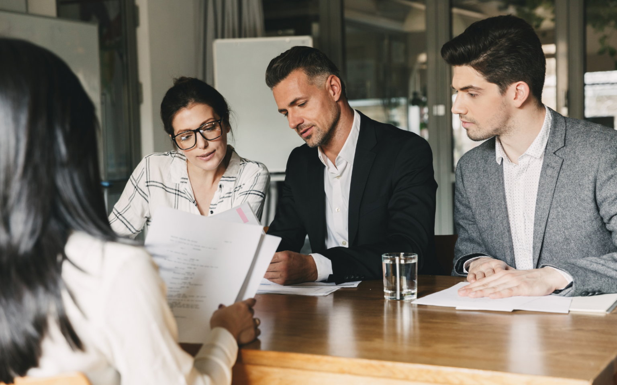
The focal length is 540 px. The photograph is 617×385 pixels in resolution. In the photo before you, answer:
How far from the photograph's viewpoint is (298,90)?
2.04 meters

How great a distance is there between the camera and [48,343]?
2.40 ft

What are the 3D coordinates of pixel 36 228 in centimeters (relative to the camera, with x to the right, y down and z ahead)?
(-35, 5, 70)

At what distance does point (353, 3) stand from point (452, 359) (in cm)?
384

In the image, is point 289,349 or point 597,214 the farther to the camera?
point 597,214

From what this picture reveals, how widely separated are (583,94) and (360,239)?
8.38ft

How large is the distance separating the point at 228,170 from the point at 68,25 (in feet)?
5.36

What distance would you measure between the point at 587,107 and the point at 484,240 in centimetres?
241

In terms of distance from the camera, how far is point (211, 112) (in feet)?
6.96

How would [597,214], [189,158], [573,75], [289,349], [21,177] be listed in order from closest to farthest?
[21,177], [289,349], [597,214], [189,158], [573,75]

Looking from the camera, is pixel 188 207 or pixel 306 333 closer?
pixel 306 333

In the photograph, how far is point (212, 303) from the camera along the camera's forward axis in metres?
1.08

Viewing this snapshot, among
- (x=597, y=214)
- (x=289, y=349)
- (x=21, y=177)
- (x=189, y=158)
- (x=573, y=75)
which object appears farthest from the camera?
(x=573, y=75)

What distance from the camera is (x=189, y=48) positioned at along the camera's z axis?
161 inches

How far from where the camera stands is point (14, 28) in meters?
2.79

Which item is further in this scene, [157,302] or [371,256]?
[371,256]

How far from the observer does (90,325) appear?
73 centimetres

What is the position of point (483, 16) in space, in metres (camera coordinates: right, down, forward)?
(1.26, -1.28, 3.92)

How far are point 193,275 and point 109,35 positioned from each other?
9.54 ft

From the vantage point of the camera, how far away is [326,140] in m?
2.05

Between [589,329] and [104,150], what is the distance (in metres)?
3.07

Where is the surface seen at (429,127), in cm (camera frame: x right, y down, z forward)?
(90, -49, 405)

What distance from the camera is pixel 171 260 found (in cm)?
106
